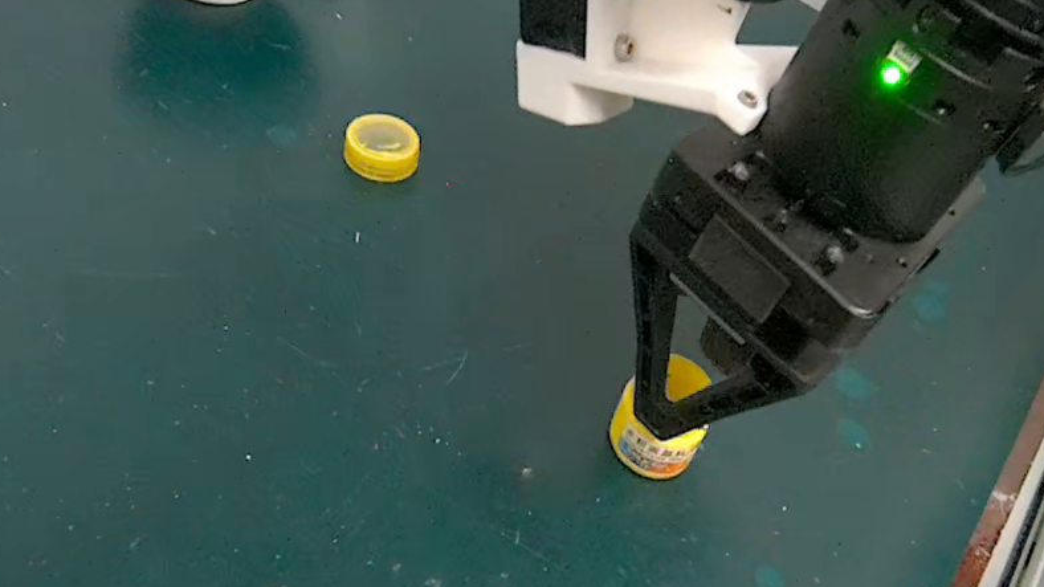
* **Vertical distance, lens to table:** 10.1 inches.
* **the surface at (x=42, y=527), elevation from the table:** 0.0 inches.
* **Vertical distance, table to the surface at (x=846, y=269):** 4.9 inches.
